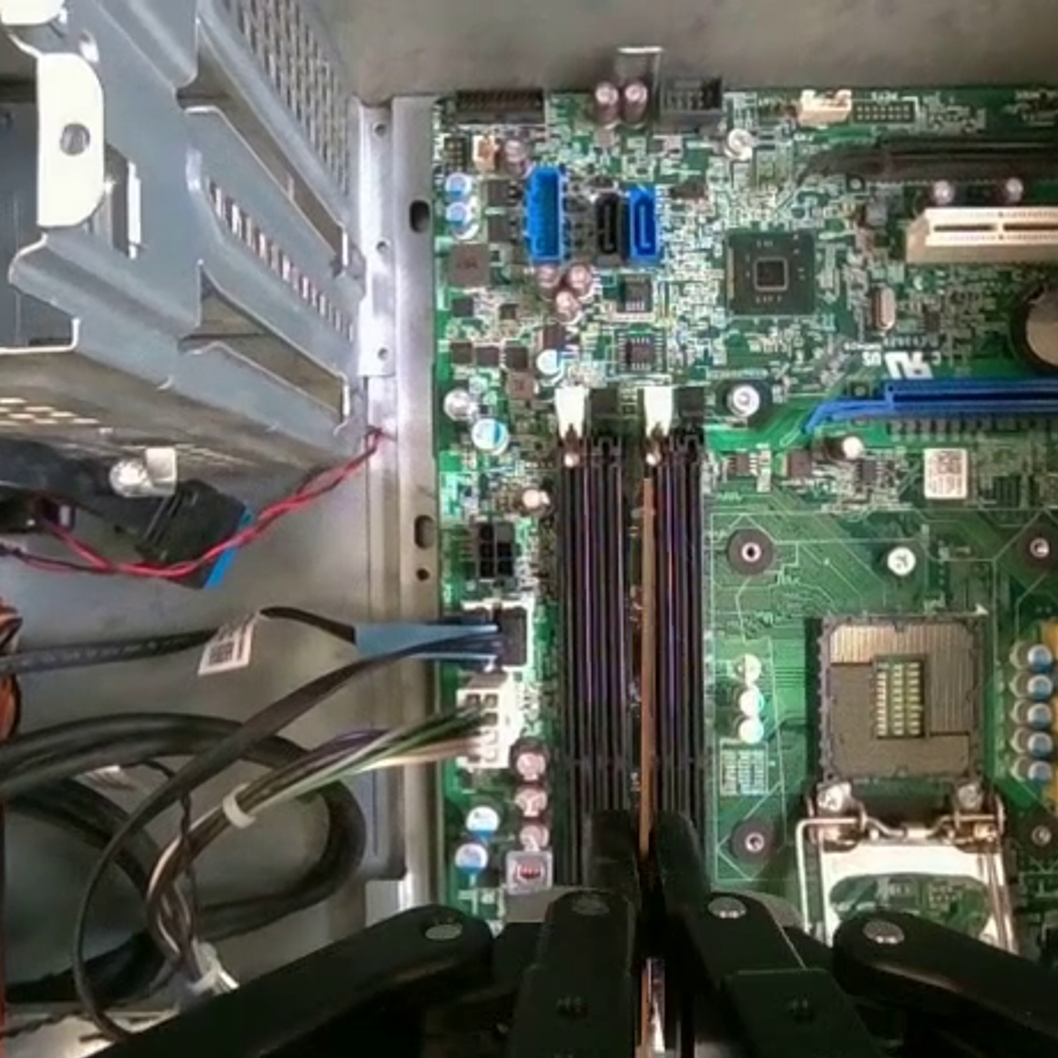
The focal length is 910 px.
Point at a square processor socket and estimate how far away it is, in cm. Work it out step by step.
Location: (902, 677)
Edges: (820, 699), (981, 695)
Apparent size = sqrt((981 - 820)^2 + (699 - 695)^2) = 161 px
Actual size ≈ 4.2 cm
Depth = focal length * actual size / apparent size = 910 * 4.2 / 161 = 23.7 cm
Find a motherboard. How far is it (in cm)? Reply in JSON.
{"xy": [872, 442], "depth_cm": 23.5}
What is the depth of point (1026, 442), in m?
0.236
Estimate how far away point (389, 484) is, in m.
0.247
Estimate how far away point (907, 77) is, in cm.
23.1
